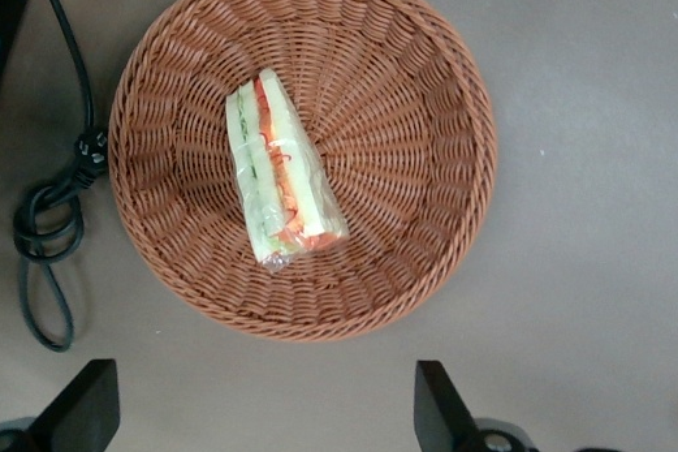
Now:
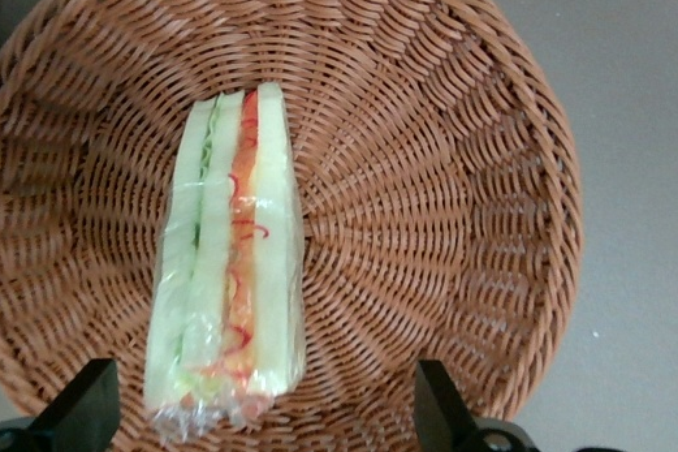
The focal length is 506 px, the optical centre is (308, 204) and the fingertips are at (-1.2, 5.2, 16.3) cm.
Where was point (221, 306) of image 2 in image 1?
[278, 201]
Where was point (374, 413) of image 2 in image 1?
[404, 249]
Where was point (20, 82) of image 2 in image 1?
[128, 124]
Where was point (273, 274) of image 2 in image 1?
[299, 176]
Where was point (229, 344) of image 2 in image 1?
[288, 218]
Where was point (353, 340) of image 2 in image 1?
[375, 208]
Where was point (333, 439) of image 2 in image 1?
[384, 273]
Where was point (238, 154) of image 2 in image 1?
[261, 119]
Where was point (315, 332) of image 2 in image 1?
[349, 211]
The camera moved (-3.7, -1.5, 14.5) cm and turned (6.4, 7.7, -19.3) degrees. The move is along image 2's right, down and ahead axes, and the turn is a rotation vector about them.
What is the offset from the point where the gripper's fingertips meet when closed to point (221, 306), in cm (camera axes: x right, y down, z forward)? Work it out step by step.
In image 1: (278, 201)
Lens distortion: small
Without the rotation = (278, 201) rotated by (-6.4, -7.7, 19.3) degrees = (203, 236)
Shift in y = 236 − 306 = -70 px
Pixels from centre = 236 − 204 = 32 px
Depth = (focal length × move down − pixels from centre × move ahead) ÷ shift = (506 × (-1.5) − 32 × 14.5) ÷ (-70) = (-759 − 464) ÷ (-70) = -1223 ÷ (-70) = 17.5 cm
Right of the camera = (x − centre x) × depth ÷ focal length = (221 − 308) × 17.5 ÷ 506 = -3.0 cm
Down from the camera = (y − centre y) × depth ÷ focal length = (306 − 204) × 17.5 ÷ 506 = 3.5 cm
Offset = (right, down, depth) − fingertips = (-3.0, 3.5, 17.5) − (-1.2, 5.2, 16.3) = (-1.8, -1.7, 1.2) cm
Between the fingers? maybe
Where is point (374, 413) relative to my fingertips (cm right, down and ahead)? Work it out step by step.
In image 1: (404, 249)
Lens distortion: small
Without the rotation = (404, 249) rotated by (-6.4, -7.7, 19.3) degrees = (308, 323)
Shift in y = 323 − 413 = -90 px
Pixels from centre = 323 − 204 = 119 px
Depth = (focal length × move down − pixels from centre × move ahead) ÷ shift = (506 × (-1.5) − 119 × 14.5) ÷ (-90) = (-759 − 1725.5) ÷ (-90) = -2484.5 ÷ (-90) = 27.6 cm
Right of the camera = (x − centre x) × depth ÷ focal length = (374 − 308) × 27.6 ÷ 506 = 3.6 cm
Down from the camera = (y − centre y) × depth ÷ focal length = (413 − 204) × 27.6 ÷ 506 = 11.4 cm
Offset = (right, down, depth) − fingertips = (3.6, 11.4, 27.6) − (-1.2, 5.2, 16.3) = (4.8, 6.2, 11.3) cm
Between the fingers? no
